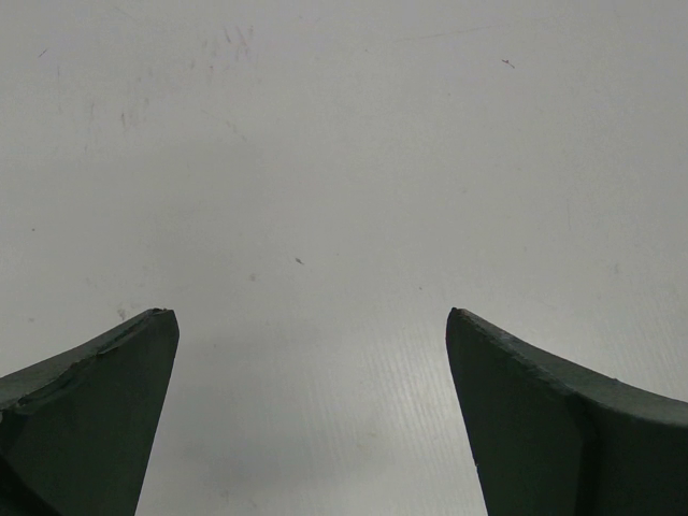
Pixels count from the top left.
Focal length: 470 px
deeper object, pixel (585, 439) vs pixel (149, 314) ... pixel (149, 314)
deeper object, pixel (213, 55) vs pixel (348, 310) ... pixel (213, 55)
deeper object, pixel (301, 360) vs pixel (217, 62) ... pixel (217, 62)
